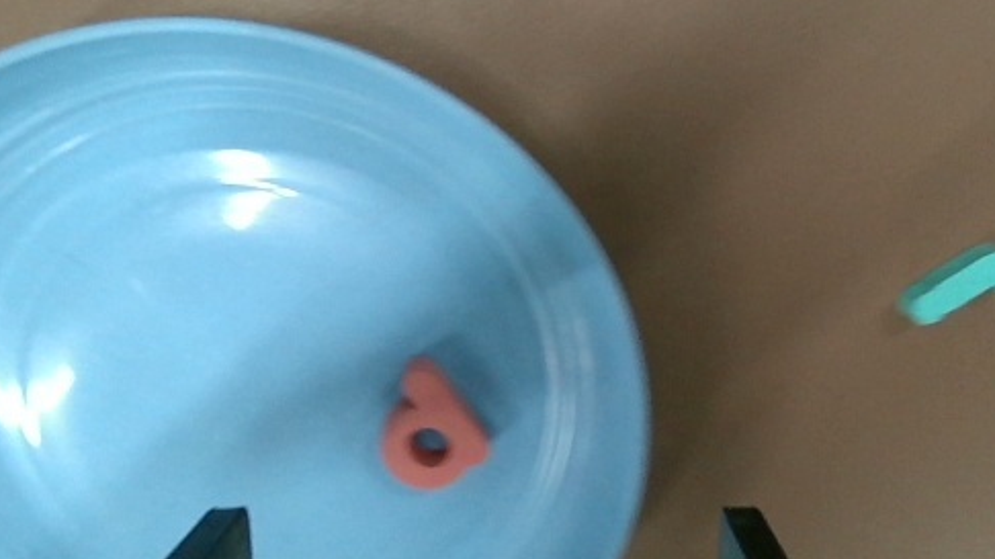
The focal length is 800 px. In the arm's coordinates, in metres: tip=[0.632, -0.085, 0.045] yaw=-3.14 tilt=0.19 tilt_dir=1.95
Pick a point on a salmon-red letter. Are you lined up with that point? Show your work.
Salmon-red letter: pixel (430, 431)
Where the gripper would land: (486, 420)
Error right in the image: about -0.015 m
Error up in the image: about -0.003 m
Image right, in the arm's axes = (cos(yaw), sin(yaw)) = (cos(-3.14), sin(-3.14)) = (-1.000, -0.002)
Image up, in the arm's axes = (-sin(yaw), cos(yaw)) = (0.002, -1.000)
Move = error right * image right + error up * image up = -0.015 * (-1.000, -0.002) + (-0.003) * (0.002, -1.000) = (0.015, 0.003) m
New position = tip + move = (0.632, -0.085) + (0.015, 0.003) = (0.647, -0.082) m
Distance to move = sqrt(0.015^2 + 0.003^2) = 0.015 m
Lined up (within 0.02 m)? 0.015 < 0.02, so yes
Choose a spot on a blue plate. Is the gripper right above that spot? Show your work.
Blue plate: pixel (121, 238)
Where the gripper would land: (486, 420)
Error right in the image: about -0.086 m
Error up in the image: about 0.052 m
Image right, in the arm's axes = (cos(yaw), sin(yaw)) = (cos(-3.14), sin(-3.14)) = (-1.000, -0.002)
Image up, in the arm's axes = (-sin(yaw), cos(yaw)) = (0.002, -1.000)
Move = error right * image right + error up * image up = -0.086 * (-1.000, -0.002) + 0.052 * (0.002, -1.000) = (0.086, -0.052) m
New position = tip + move = (0.632, -0.085) + (0.086, -0.052) = (0.718, -0.137) m
Distance to move = sqrt(0.086^2 + (-0.052)^2) = 0.100 m
Lined up (within 0.02 m)? 0.100 >= 0.02, so no
